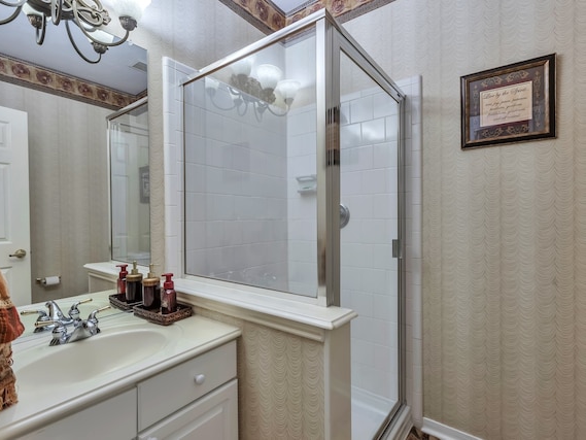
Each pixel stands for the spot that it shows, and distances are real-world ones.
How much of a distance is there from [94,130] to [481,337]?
1.95 metres

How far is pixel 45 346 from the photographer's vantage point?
0.94 m

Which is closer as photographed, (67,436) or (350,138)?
(67,436)

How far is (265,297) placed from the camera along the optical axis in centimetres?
115

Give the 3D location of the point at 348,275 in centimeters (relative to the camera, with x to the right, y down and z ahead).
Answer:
(28, 28, 151)

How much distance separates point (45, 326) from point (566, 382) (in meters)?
2.06

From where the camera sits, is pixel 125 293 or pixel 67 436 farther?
pixel 125 293

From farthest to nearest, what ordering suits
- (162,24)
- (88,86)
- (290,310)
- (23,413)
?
1. (162,24)
2. (88,86)
3. (290,310)
4. (23,413)

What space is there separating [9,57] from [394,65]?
5.52 feet

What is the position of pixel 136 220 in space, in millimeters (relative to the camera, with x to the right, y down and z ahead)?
(-708, 0, 1361)

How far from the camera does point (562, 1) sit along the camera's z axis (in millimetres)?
1256

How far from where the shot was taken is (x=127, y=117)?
1.30 meters

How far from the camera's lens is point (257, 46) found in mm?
1251

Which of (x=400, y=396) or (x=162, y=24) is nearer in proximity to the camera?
(x=162, y=24)

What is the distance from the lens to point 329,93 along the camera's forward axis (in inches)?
40.5

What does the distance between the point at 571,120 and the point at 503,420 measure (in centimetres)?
139

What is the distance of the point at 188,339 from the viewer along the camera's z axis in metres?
1.02

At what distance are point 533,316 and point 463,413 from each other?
0.61 m

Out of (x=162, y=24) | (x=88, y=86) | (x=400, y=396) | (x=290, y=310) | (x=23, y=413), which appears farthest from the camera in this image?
(x=400, y=396)

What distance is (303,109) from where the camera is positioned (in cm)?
152

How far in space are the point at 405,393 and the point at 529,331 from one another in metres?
0.71

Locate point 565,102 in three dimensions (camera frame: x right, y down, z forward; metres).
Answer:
(1.14, -0.49, 1.26)

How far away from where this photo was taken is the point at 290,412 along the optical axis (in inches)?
40.1
